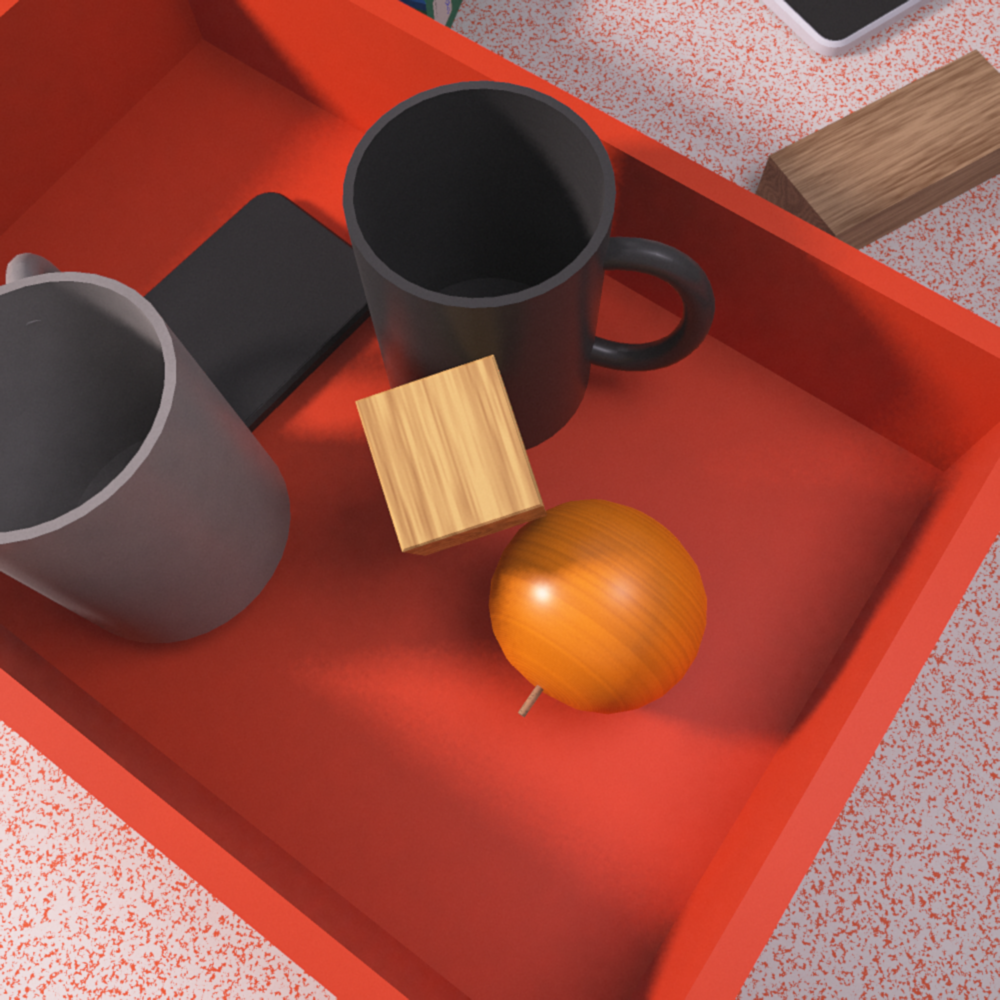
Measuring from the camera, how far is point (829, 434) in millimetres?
365

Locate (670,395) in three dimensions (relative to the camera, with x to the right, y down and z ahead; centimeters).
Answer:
(6.4, -4.0, 37.1)

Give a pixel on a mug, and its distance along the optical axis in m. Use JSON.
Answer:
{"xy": [85, 428], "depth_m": 0.333}

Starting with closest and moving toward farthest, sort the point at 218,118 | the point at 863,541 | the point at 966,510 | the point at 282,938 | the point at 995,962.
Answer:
the point at 282,938 → the point at 966,510 → the point at 995,962 → the point at 863,541 → the point at 218,118

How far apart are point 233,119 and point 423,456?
0.777ft

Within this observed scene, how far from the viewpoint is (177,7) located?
413mm

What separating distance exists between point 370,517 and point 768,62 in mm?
267

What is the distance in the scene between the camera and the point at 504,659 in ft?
1.109

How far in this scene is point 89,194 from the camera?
40.7cm

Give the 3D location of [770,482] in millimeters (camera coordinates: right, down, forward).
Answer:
(99, -6, 359)

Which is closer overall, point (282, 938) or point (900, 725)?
point (282, 938)

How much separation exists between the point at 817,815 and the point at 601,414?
0.169 m

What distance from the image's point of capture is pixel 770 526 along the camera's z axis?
0.353 m

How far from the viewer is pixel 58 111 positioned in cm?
39.1

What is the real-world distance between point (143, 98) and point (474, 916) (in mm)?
357

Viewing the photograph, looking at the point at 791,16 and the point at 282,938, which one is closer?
the point at 282,938

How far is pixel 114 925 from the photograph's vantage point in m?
0.314

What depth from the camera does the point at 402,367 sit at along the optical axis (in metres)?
0.320
